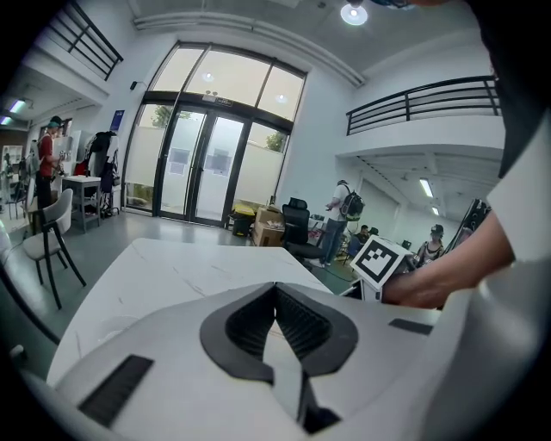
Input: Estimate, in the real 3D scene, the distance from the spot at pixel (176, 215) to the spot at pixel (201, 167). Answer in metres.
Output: around 1.175 m
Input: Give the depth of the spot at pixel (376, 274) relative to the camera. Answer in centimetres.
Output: around 15.7 cm
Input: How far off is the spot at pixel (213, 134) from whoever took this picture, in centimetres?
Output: around 225.5 cm
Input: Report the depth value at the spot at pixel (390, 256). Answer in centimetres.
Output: around 15.4 cm
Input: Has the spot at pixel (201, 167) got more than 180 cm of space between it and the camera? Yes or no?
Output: yes
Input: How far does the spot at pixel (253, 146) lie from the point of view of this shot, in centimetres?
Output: around 258.1 cm
